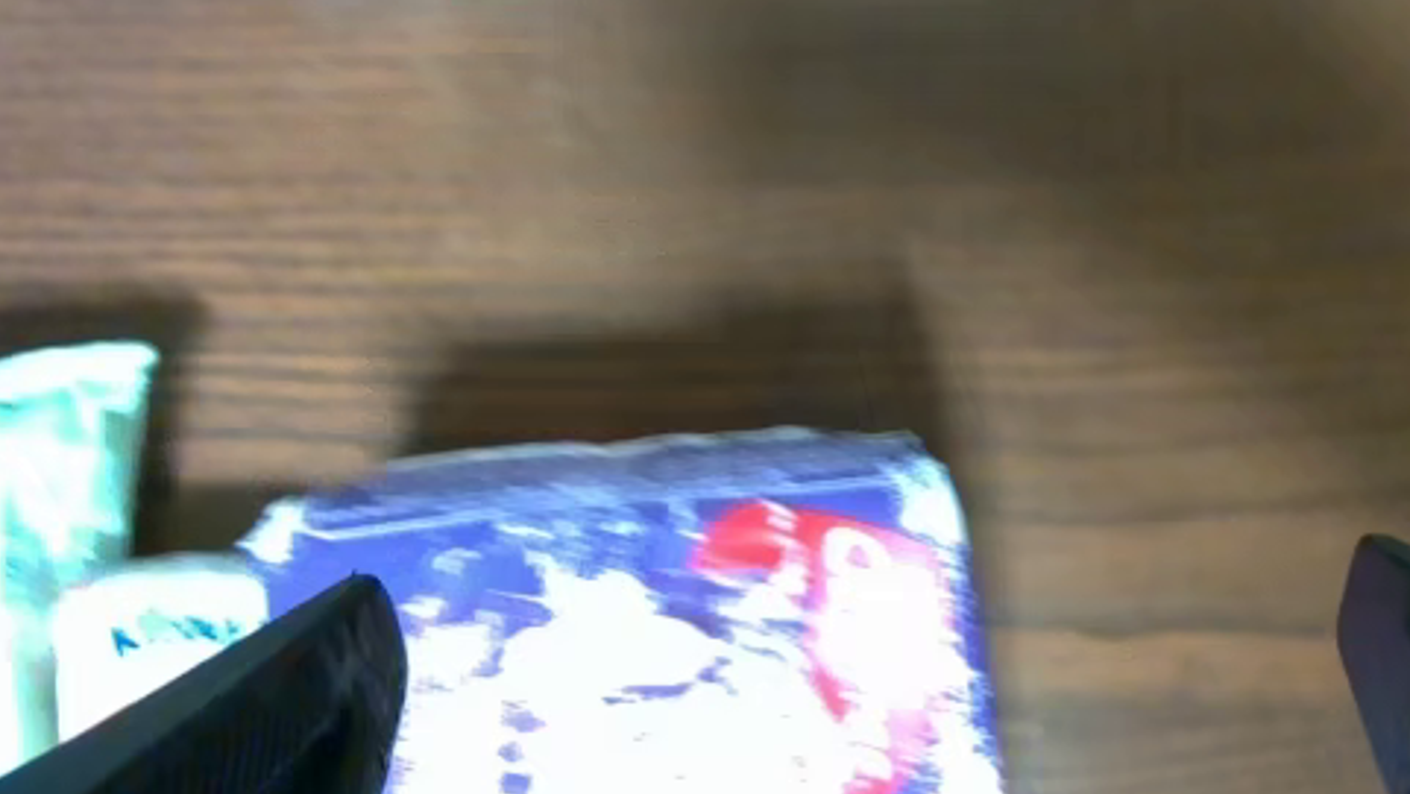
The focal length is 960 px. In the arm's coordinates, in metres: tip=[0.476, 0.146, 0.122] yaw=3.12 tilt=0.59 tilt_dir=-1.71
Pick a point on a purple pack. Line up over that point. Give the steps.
Purple pack: pixel (684, 602)
Where the gripper would land: (815, 563)
Error right in the picture ≈ -0.022 m
Error up in the picture ≈ -0.006 m
Picture right, in the arm's axes = (cos(yaw), sin(yaw)) = (cos(3.12), sin(3.12)) = (-1.000, 0.022)
Picture up, in the arm's axes = (-sin(yaw), cos(yaw)) = (-0.022, -1.000)
Move = error right · picture right + error up · picture up = -0.022 · (-1.000, 0.022) + (-0.006) · (-0.022, -1.000) = (0.022, 0.006) m
New position = tip + move = (0.476, 0.146) + (0.022, 0.006) = (0.498, 0.152) m
Distance to move = √(0.022² + 0.006²) = 0.023 m
Lined up to begin with (within 0.02 m)? 0.023 ≥ 0.02, so no
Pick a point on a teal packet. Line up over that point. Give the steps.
Teal packet: pixel (30, 420)
Where the gripper would land: (815, 563)
Error right in the picture ≈ -0.152 m
Error up in the picture ≈ 0.022 m
Picture right, in the arm's axes = (cos(yaw), sin(yaw)) = (cos(3.12), sin(3.12)) = (-1.000, 0.022)
Picture up, in the arm's axes = (-sin(yaw), cos(yaw)) = (-0.022, -1.000)
Move = error right · picture right + error up · picture up = -0.152 · (-1.000, 0.022) + 0.022 · (-0.022, -1.000) = (0.152, -0.025) m
New position = tip + move = (0.476, 0.146) + (0.152, -0.025) = (0.628, 0.121) m
Distance to move = √(0.152² + (-0.025)²) = 0.154 m
Lined up to begin with (within 0.02 m)? 0.154 ≥ 0.02, so no
